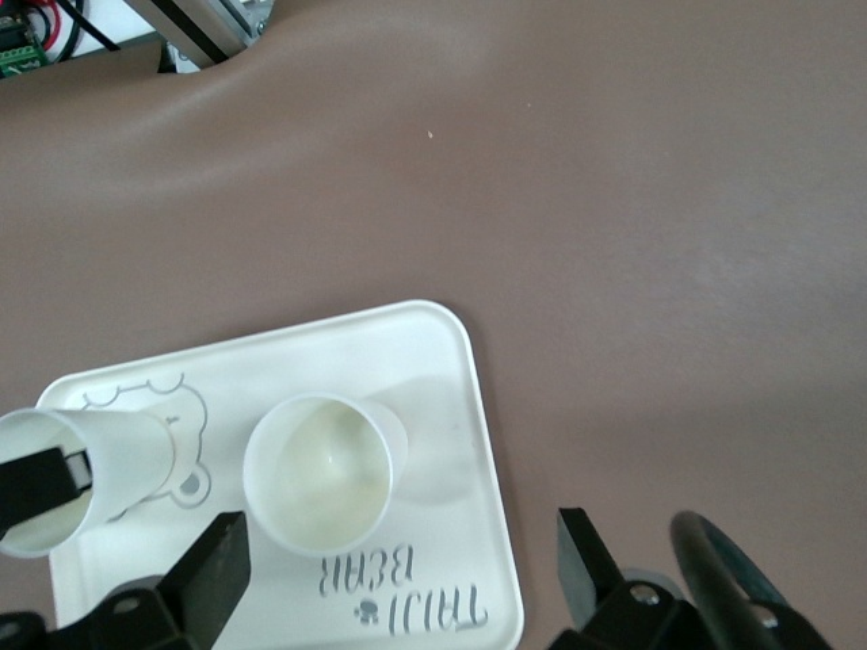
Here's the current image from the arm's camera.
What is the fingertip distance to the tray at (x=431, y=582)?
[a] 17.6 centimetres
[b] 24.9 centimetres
[a] 17.6 centimetres
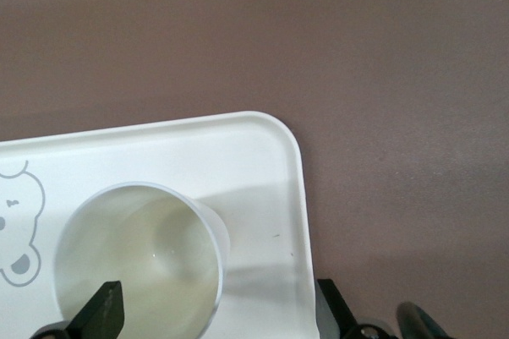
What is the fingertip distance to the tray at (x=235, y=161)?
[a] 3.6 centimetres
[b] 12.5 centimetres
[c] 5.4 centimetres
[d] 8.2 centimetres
[d] 8.2 centimetres
